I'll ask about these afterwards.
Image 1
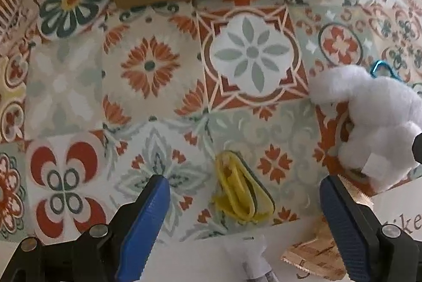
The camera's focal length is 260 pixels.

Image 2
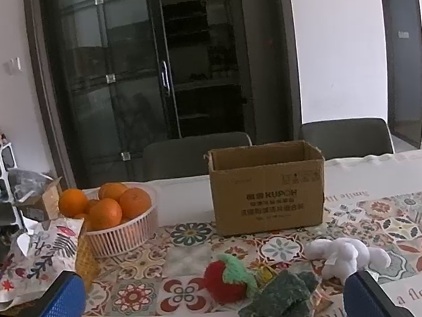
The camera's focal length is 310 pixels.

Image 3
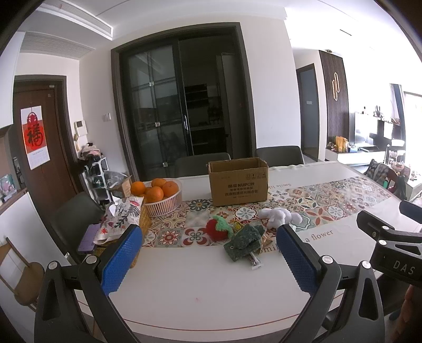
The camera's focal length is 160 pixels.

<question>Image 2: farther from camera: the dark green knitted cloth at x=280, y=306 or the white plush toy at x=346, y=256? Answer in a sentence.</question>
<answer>The white plush toy is farther.</answer>
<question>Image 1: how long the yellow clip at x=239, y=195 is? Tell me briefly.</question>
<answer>2.2 in, roughly.</answer>
